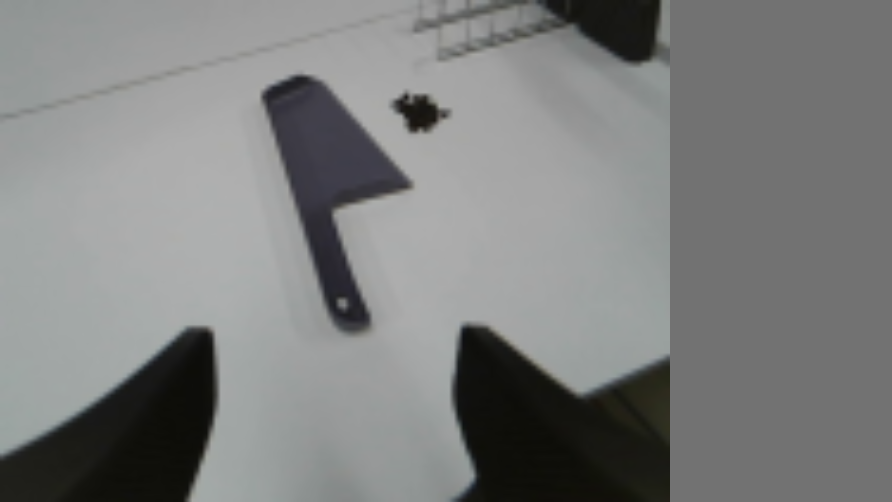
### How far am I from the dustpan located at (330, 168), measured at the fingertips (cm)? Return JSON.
{"value_cm": 42.7}

